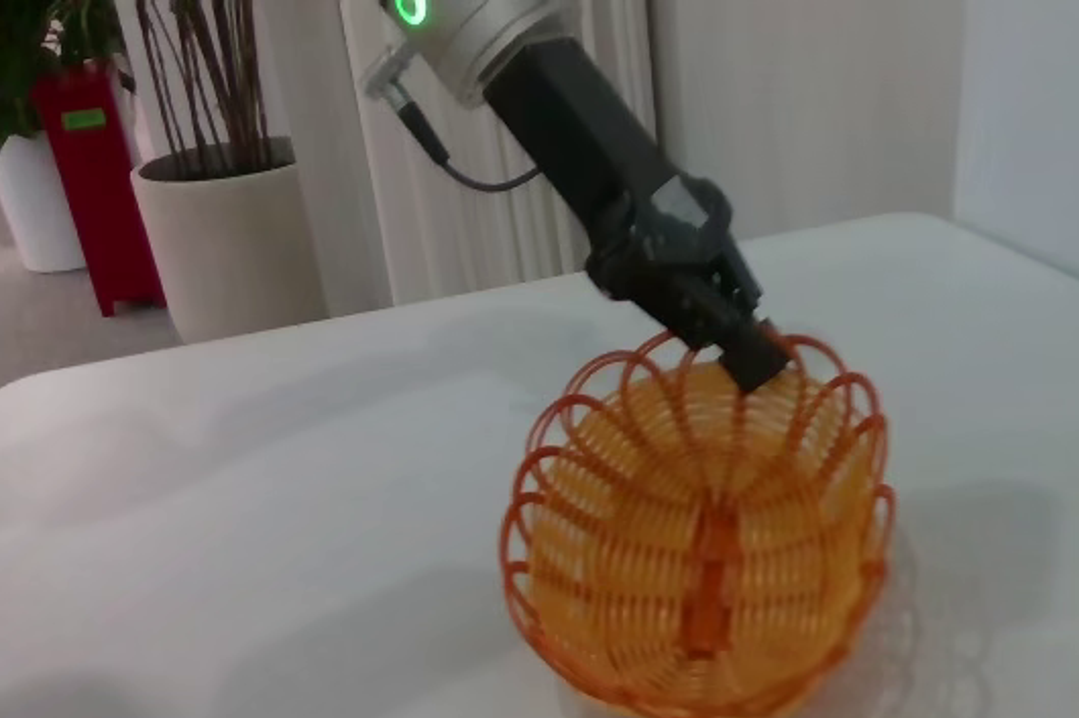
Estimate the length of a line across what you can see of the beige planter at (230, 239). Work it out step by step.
Actual size ≈ 26.4 cm
Edges: (155, 256), (308, 223)
Size in pixels = √((308 − 155)² + (256 − 223)²) = 157 px
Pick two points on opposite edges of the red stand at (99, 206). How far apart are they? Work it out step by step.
Actual size ≈ 47.0 cm
Edges: (71, 72), (120, 299)
Size in pixels = √((120 − 71)² + (299 − 72)²) = 232 px
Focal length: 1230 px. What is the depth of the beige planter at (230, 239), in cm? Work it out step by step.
Depth = focal length × actual size ÷ size in pixels = 1230 × 26.4 ÷ 157 = 206.8 cm
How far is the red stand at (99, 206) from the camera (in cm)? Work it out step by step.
Depth = focal length × actual size ÷ size in pixels = 1230 × 47.0 ÷ 232 = 249.2 cm
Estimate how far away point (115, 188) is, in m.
2.58
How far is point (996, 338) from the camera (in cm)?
64.8
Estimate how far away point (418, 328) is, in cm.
73.7
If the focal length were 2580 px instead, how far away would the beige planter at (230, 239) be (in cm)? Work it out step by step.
Depth = focal length × actual size ÷ size in pixels = 2580 × 26.4 ÷ 157 = 433.8 cm
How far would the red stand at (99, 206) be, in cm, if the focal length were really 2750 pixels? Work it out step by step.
Depth = focal length × actual size ÷ size in pixels = 2750 × 47.0 ÷ 232 = 557.1 cm
